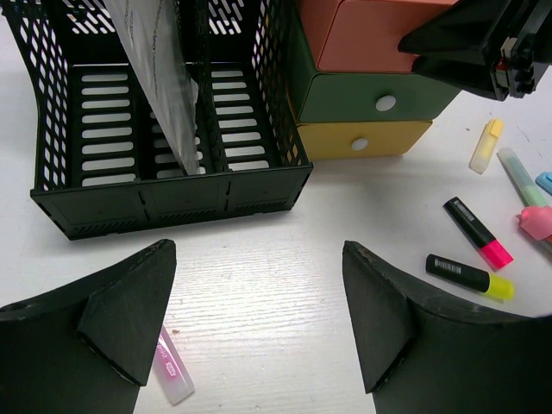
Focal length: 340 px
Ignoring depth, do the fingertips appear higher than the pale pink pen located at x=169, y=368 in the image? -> yes
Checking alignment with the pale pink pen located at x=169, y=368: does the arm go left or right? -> left
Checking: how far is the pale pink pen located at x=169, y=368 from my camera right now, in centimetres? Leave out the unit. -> 30.8
